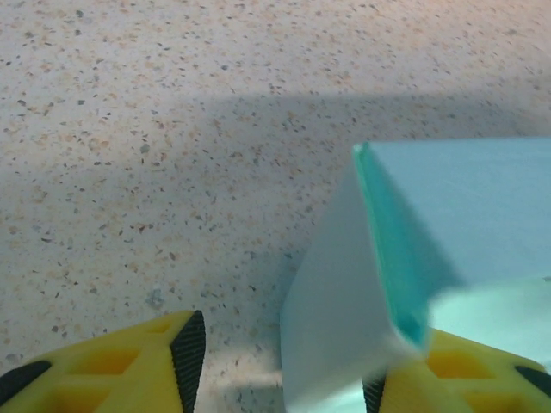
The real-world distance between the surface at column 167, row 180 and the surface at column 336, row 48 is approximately 13 centimeters.
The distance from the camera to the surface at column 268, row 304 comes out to 15 centimeters.
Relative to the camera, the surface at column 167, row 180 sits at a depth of 16 centimeters.
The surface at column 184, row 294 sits 15 centimeters from the camera.
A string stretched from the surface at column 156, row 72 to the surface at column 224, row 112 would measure 4 centimeters.
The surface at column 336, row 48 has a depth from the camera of 20 centimeters.
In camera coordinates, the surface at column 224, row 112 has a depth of 18 centimeters.
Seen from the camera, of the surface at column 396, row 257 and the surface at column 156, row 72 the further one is the surface at column 156, row 72.
